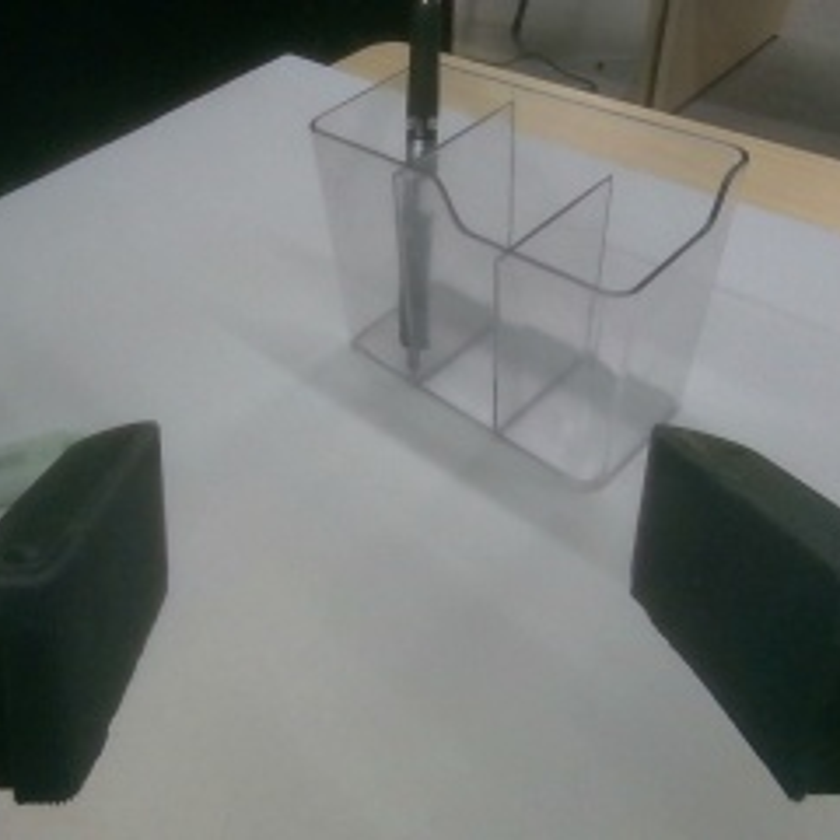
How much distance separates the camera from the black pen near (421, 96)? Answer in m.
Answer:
0.277 meters
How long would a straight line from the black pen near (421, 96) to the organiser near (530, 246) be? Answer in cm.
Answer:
8.2 centimeters
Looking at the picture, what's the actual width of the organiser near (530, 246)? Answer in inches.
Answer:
5.2 inches
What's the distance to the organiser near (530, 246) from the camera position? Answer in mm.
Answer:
236 millimeters
